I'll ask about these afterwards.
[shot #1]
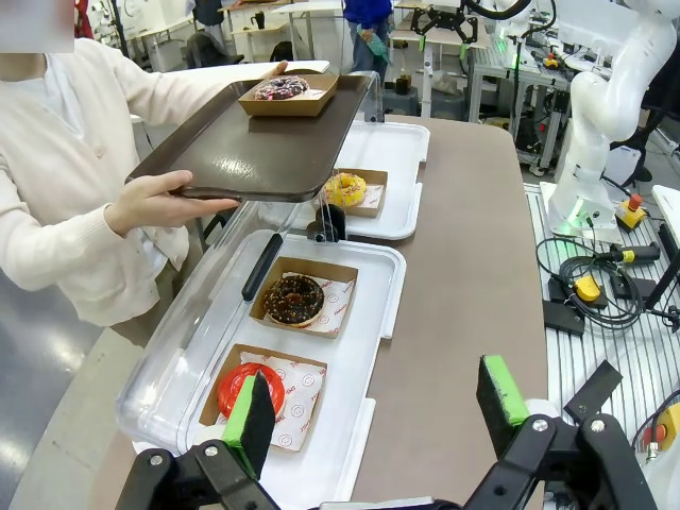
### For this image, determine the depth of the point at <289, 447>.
The point at <289, 447> sits 44.9 cm from the camera.

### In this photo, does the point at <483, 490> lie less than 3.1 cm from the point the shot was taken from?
No.

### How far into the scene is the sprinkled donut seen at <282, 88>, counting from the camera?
The camera depth at the sprinkled donut seen at <282, 88> is 56.5 cm.

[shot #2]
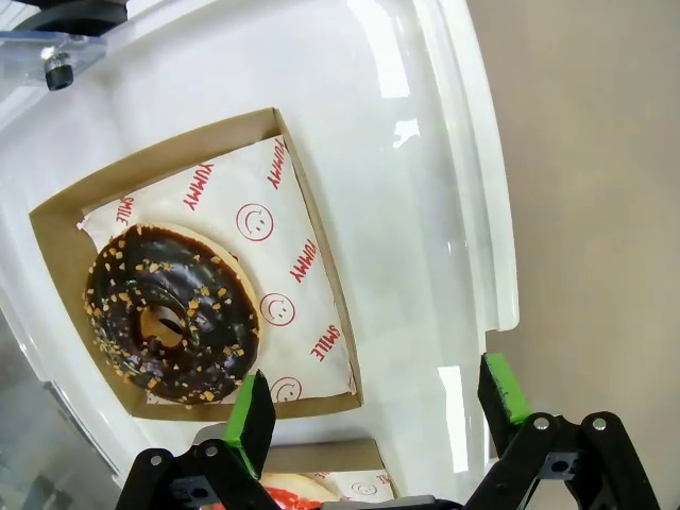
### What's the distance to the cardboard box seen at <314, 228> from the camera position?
Along the camera's viewing axis, the cardboard box seen at <314, 228> is 16.1 cm out.

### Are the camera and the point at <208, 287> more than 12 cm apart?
Yes.

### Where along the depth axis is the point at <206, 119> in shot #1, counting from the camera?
The point at <206, 119> in shot #1 lies at roughly 57.4 cm from the camera.

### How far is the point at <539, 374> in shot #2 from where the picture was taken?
In camera coordinates, the point at <539, 374> in shot #2 has a depth of 19.4 cm.

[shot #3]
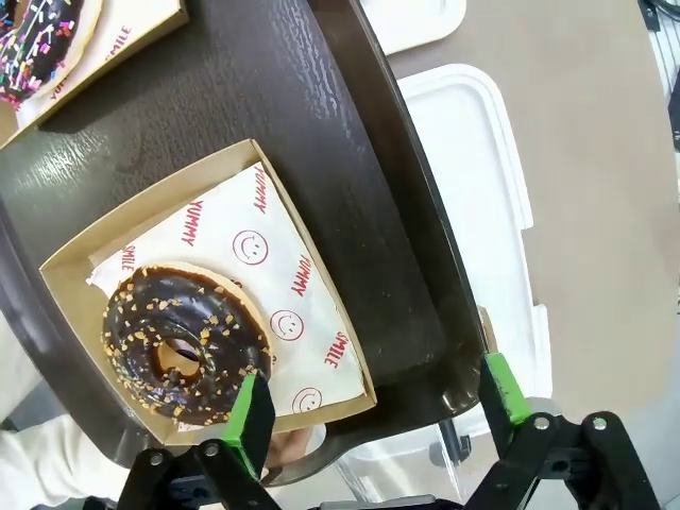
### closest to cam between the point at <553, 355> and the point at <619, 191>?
Of the point at <553, 355> and the point at <619, 191>, the lower depth value goes to the point at <619, 191>.

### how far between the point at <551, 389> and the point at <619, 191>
The segment joining the point at <551, 389> and the point at <619, 191> has a length of 27.2 cm.

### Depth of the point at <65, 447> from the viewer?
In this image, the depth of the point at <65, 447> is roughly 31.2 cm.

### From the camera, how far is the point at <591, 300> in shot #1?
The distance from the camera to the point at <591, 300> in shot #1 is 72.3 cm.

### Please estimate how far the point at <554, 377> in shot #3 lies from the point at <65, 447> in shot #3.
The real-world distance between the point at <554, 377> in shot #3 and the point at <65, 447> in shot #3 is approximately 62.4 cm.

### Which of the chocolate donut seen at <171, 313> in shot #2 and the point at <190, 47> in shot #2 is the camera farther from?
Of the pair the chocolate donut seen at <171, 313> in shot #2 and the point at <190, 47> in shot #2, the one farther out is the chocolate donut seen at <171, 313> in shot #2.

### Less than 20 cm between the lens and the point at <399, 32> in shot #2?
Yes.

